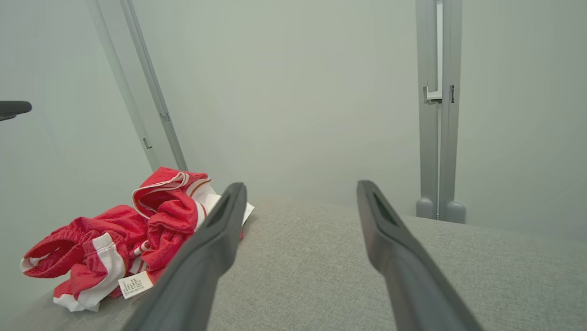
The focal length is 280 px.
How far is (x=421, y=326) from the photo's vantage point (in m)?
0.062

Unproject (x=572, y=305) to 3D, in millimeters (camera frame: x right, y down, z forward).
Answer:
(239, 120, 228)

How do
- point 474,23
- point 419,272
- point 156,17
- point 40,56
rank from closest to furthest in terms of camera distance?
1. point 419,272
2. point 474,23
3. point 40,56
4. point 156,17

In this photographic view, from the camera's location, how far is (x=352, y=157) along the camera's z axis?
29.51 inches

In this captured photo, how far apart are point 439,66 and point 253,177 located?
675mm

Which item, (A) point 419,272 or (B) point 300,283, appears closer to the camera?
(A) point 419,272

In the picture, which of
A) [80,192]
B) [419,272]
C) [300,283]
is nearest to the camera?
[419,272]

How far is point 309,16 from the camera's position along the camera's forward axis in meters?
0.667

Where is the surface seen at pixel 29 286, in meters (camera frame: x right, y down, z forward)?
(-0.682, 0.313, 0.685)

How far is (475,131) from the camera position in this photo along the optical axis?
56.1 centimetres

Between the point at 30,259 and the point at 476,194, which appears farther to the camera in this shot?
the point at 476,194

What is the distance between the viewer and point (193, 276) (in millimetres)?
71

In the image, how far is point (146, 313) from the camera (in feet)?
0.195

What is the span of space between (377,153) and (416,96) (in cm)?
16.6

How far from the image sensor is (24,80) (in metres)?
0.655

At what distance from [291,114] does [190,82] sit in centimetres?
44.6

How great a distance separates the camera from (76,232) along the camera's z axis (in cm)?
38.4

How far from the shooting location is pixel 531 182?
21.10 inches

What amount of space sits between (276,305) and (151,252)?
0.166 m

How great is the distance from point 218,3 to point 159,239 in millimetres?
717

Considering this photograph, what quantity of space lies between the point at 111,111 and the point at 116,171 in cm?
18.1

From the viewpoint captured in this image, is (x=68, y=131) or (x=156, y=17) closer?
(x=68, y=131)

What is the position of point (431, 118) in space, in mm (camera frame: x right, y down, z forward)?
(298, -100, 602)
